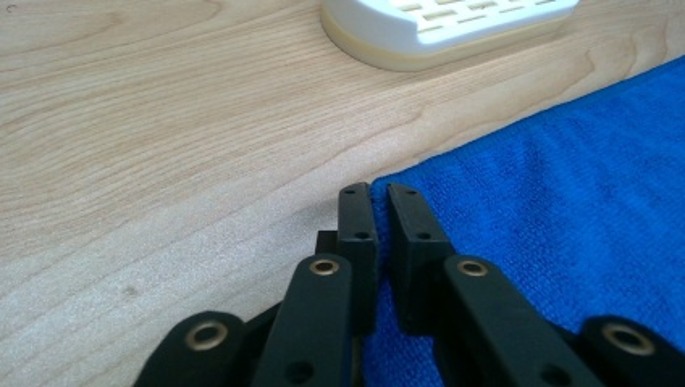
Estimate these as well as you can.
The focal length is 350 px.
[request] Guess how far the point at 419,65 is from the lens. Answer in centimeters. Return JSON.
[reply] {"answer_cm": 16.2}
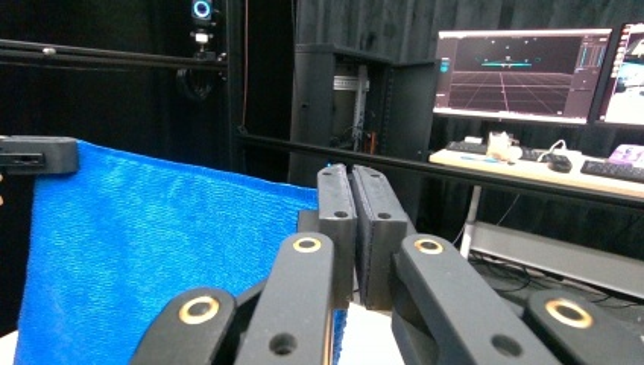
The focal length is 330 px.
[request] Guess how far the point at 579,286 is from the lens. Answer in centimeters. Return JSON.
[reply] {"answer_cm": 171.5}
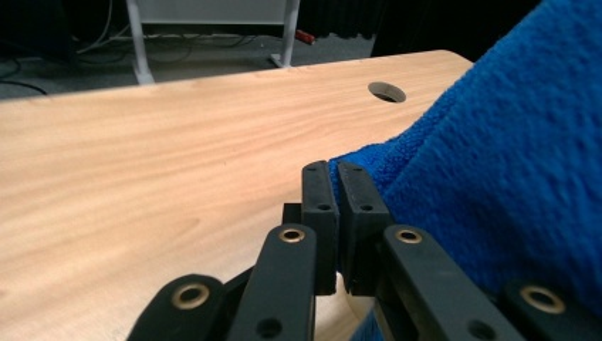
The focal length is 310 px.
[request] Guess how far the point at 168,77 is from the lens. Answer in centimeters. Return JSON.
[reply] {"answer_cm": 148.1}
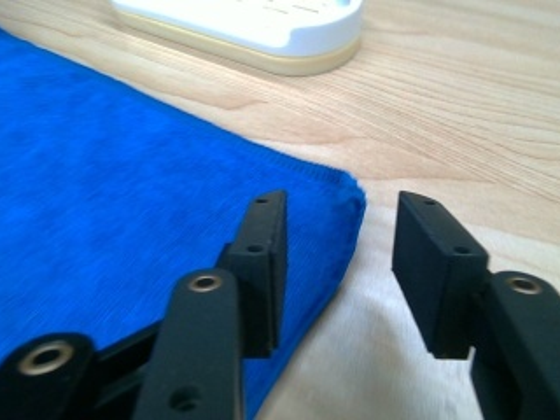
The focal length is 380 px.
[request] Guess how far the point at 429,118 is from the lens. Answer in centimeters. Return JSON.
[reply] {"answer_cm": 16.9}
